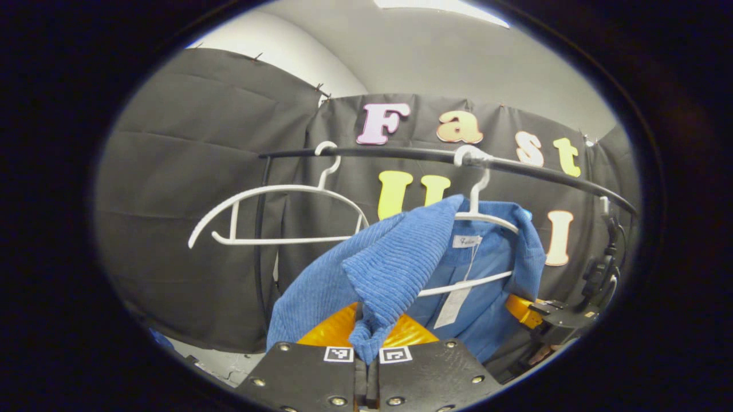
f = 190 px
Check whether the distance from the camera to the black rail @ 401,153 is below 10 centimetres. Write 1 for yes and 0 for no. 0
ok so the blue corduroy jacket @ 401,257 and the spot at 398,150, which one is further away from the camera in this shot the spot at 398,150
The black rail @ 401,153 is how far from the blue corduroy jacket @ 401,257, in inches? It comes to 7.3 inches.
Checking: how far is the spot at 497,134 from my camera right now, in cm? 66.3 centimetres or so.
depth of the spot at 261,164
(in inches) Approximately 34.6 inches.
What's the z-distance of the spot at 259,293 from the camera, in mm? That's 470 millimetres.
